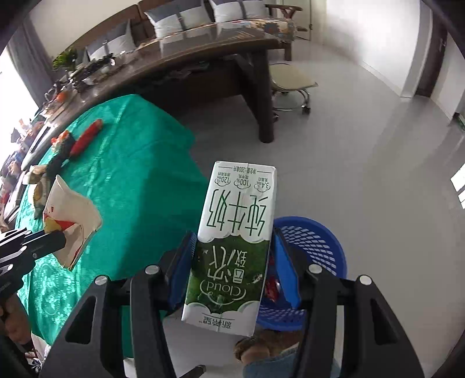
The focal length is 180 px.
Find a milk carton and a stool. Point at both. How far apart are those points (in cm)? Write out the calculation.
Milk carton: at (228, 271), depth ≈ 9.8 cm
Stool: at (286, 76), depth ≈ 73.7 cm
Offset across the image ≈ 68.9 cm
Depth offset = 73.7 - 9.8 = 63.9 cm
Straight-line distance = sqrt(offset across the image^2 + depth offset^2) = sqrt(68.9^2 + 63.9^2) = 94.0 cm
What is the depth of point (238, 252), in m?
0.10
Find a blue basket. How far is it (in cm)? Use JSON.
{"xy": [305, 234], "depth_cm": 41.5}
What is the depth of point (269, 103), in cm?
64.0
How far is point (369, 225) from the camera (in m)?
0.57
